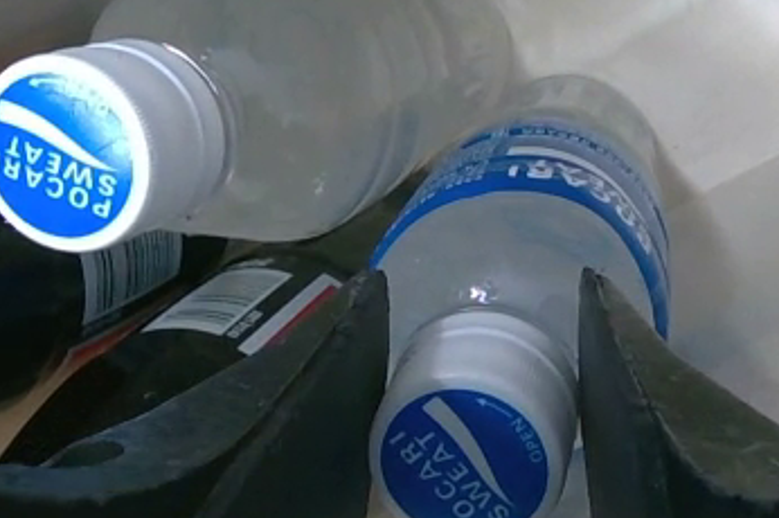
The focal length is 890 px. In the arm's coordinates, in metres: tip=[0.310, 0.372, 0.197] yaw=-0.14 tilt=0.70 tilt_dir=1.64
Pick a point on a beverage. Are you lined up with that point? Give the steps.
Beverage: at (253, 95)
Where the gripper would land if lowered straight down: (480, 291)
Gap right in the picture ≈ -0.042 m
Gap up in the picture ≈ 0.031 m
Picture right, in the arm's axes = (cos(yaw), sin(yaw)) = (cos(-0.14), sin(-0.14)) = (0.990, -0.140)
Picture up, in the arm's axes = (-sin(yaw), cos(yaw)) = (0.140, 0.990)
Move = gap right · picture right + gap up · picture up = -0.042 · (0.990, -0.140) + 0.031 · (0.140, 0.990) = (-0.037, 0.037) m
Target = tip + move = (0.310, 0.372) + (-0.037, 0.037) = (0.273, 0.409) m
Distance to move = √((-0.037)² + 0.037²) = 0.052 m
Lined up (within 0.02 m)? 0.052 ≥ 0.02, so no
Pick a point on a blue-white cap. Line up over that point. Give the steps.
Blue-white cap: at (97, 136)
Where the gripper would land if lowered straight down: (480, 291)
Gap right in the picture ≈ -0.049 m
Gap up in the picture ≈ 0.028 m
Picture right, in the arm's axes = (cos(yaw), sin(yaw)) = (cos(-0.14), sin(-0.14)) = (0.990, -0.140)
Picture up, in the arm's axes = (-sin(yaw), cos(yaw)) = (0.140, 0.990)
Move = gap right · picture right + gap up · picture up = -0.049 · (0.990, -0.140) + 0.028 · (0.140, 0.990) = (-0.045, 0.035) m
Target = tip + move = (0.310, 0.372) + (-0.045, 0.035) = (0.265, 0.407) m
Distance to move = √((-0.045)² + 0.035²) = 0.057 m
Already lined up (within 0.02 m)? 0.057 ≥ 0.02, so no
